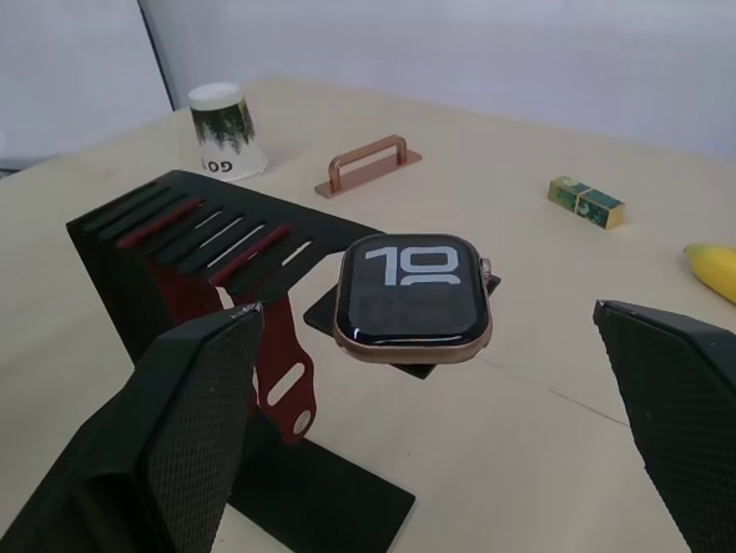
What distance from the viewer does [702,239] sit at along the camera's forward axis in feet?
1.335

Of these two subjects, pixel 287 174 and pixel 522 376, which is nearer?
pixel 522 376

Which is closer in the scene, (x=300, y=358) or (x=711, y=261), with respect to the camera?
(x=300, y=358)

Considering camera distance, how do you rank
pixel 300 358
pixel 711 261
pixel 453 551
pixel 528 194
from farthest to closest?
pixel 528 194 > pixel 711 261 > pixel 453 551 > pixel 300 358

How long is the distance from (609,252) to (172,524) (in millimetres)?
413

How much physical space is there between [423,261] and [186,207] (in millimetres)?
102

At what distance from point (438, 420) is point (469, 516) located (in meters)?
0.058

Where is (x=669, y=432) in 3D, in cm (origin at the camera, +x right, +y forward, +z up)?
(4.9, 7.8, -2.5)

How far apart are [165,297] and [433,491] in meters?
0.175

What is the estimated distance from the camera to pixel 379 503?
0.253m

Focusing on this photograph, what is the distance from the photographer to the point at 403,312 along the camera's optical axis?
97 millimetres

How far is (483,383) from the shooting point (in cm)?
30.9

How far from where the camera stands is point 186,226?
0.165 meters

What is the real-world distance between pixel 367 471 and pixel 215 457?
0.210 m

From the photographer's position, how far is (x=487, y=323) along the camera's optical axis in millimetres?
88

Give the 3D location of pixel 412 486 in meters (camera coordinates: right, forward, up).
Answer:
(0.024, 0.263, -0.112)

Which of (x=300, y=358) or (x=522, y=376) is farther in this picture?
(x=522, y=376)

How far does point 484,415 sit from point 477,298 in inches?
8.63

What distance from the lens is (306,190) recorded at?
528mm

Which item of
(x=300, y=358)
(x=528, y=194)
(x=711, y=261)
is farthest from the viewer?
(x=528, y=194)

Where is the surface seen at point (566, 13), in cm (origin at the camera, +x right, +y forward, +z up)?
(27.8, 66.3, 36.8)

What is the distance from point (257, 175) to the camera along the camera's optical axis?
1.850 ft

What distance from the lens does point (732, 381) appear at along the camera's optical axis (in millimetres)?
65
